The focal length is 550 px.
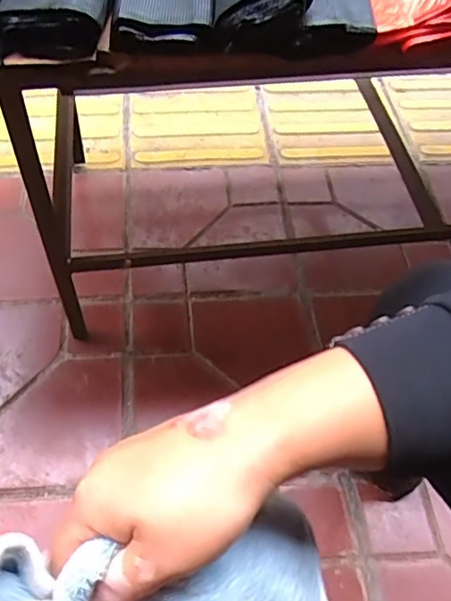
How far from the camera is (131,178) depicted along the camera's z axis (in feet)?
3.522

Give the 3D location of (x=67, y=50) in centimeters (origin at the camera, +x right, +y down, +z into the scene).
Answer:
(-13.2, -20.9, 43.4)

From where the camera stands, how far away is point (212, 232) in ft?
3.411

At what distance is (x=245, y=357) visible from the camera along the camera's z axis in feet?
3.022

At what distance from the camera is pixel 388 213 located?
1184 mm

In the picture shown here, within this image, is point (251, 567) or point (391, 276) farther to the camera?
point (391, 276)

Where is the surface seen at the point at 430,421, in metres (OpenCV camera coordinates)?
(0.102, 0.059, 0.295)

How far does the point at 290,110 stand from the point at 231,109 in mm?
138

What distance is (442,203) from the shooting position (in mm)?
1293

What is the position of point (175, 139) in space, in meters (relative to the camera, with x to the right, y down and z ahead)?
(-0.108, -0.347, 1.152)

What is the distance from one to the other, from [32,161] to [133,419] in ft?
1.414

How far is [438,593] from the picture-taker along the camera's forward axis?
0.781 meters

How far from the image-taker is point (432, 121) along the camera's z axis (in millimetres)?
1311

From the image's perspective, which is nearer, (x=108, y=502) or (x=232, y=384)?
(x=108, y=502)

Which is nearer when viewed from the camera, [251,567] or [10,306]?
[251,567]

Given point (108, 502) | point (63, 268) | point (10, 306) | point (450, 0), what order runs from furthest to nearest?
point (10, 306)
point (63, 268)
point (450, 0)
point (108, 502)

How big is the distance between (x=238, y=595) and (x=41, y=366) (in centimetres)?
65.0

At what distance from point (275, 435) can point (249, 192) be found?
0.871m

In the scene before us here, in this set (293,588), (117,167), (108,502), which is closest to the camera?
(108,502)

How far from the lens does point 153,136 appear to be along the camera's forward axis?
1157mm

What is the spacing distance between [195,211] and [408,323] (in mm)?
798

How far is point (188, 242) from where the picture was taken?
1.030 m

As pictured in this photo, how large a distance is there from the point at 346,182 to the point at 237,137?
25.0 centimetres
